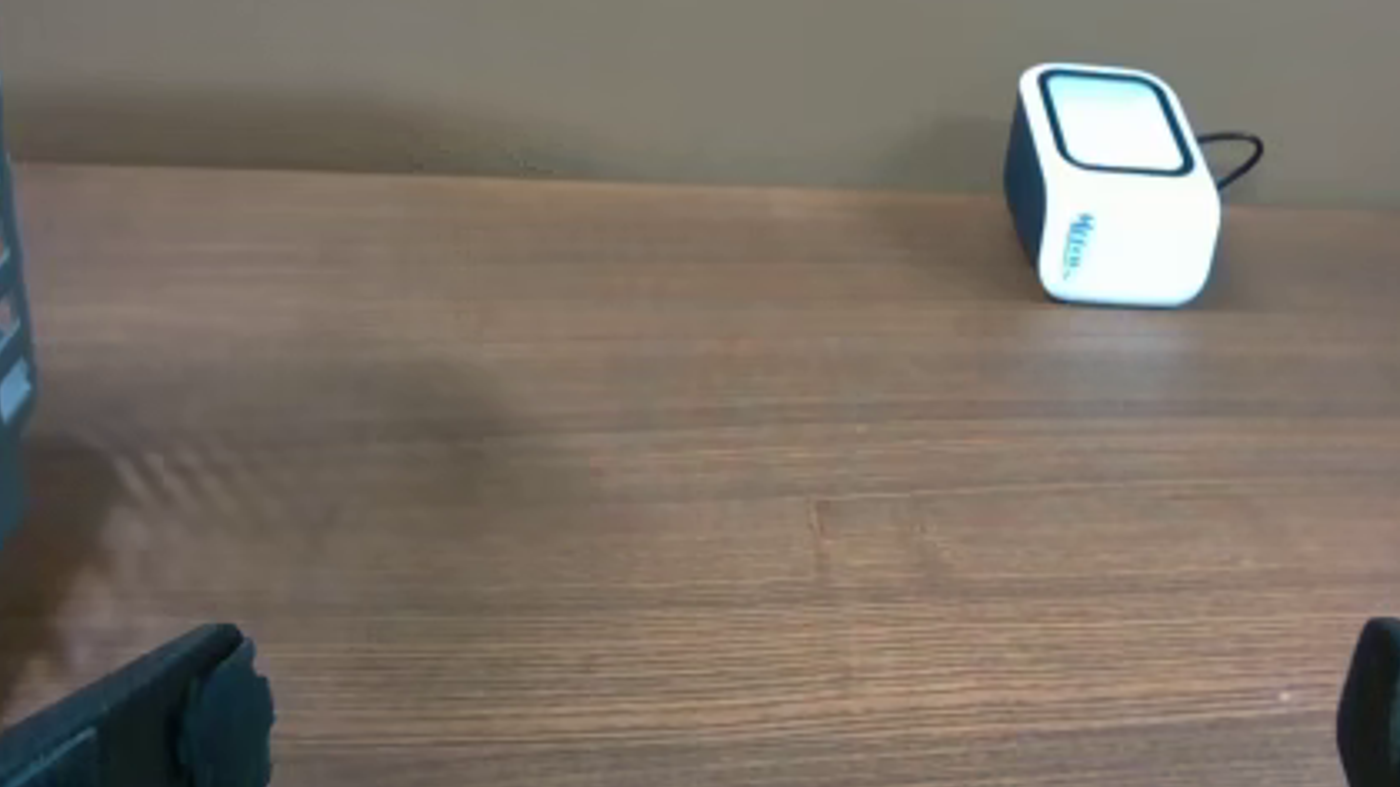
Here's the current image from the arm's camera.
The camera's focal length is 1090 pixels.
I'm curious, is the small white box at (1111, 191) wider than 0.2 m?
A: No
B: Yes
A
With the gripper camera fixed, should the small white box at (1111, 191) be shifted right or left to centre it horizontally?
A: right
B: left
B
